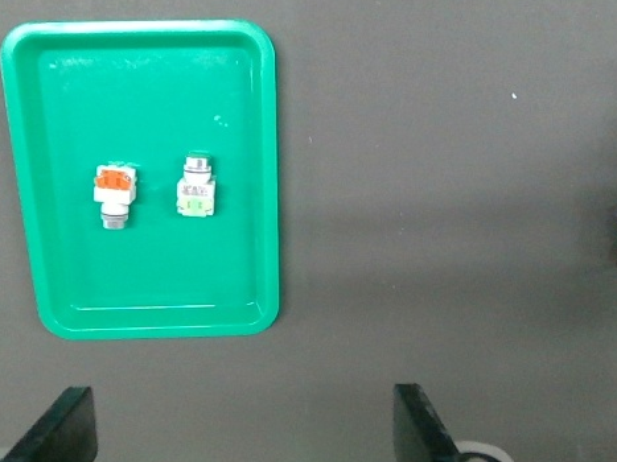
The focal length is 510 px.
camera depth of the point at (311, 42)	20 inches
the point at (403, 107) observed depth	22 inches
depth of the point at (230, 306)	23 inches
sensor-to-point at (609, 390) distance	26 inches
